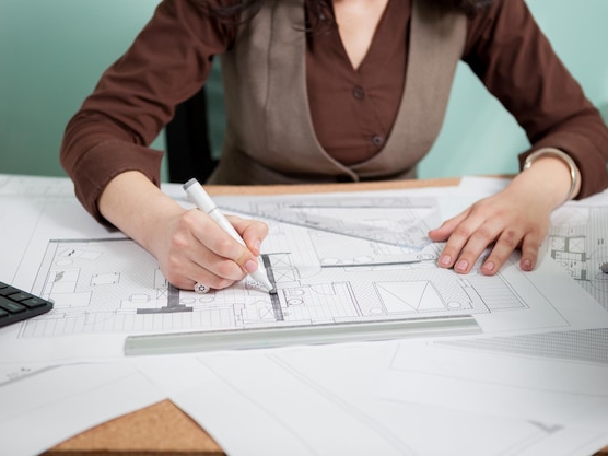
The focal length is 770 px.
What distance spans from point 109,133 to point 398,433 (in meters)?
0.62

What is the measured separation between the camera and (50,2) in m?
1.67

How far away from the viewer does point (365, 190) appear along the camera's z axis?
1.09 meters

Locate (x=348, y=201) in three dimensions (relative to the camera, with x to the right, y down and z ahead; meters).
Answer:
(0.06, -0.04, 1.04)

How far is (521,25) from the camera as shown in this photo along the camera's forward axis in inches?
47.0

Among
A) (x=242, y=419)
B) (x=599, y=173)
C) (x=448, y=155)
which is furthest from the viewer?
(x=448, y=155)

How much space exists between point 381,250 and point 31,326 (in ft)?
1.26

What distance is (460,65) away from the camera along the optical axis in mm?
1911

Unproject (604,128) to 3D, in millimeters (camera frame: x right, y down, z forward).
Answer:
(445, -148, 1143)

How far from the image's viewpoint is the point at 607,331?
709 mm

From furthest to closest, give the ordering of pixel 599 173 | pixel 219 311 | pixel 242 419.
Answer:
pixel 599 173
pixel 219 311
pixel 242 419

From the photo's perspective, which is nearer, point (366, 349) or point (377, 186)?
point (366, 349)

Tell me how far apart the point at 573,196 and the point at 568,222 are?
7cm

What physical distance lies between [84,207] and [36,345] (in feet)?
1.02

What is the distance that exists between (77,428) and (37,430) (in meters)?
0.03

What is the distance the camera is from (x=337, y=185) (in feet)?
3.60

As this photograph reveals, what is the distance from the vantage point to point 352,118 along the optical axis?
118cm

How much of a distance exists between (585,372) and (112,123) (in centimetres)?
68

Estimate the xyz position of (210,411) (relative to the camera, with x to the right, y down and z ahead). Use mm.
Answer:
(-71, 140, 591)

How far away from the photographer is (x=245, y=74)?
3.84 feet

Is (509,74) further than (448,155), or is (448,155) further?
(448,155)

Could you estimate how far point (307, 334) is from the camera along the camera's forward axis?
70cm

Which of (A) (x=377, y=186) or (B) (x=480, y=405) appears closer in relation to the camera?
(B) (x=480, y=405)
